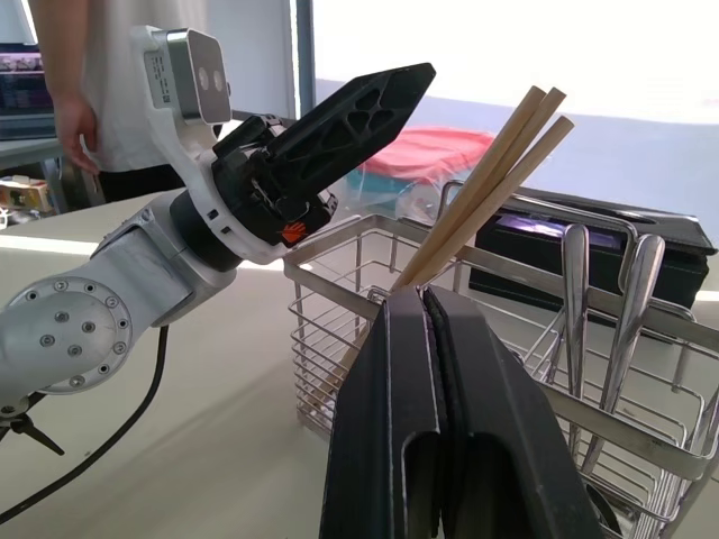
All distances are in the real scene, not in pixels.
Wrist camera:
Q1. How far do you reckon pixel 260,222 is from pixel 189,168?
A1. About 1.5 inches.

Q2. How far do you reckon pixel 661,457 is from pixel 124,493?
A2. About 11.2 inches.

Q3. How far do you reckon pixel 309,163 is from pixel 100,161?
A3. About 36.2 inches.

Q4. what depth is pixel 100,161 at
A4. About 36.5 inches.

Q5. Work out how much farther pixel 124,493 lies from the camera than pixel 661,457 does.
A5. About 4.7 inches.

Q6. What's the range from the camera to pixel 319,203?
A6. About 8.5 inches.

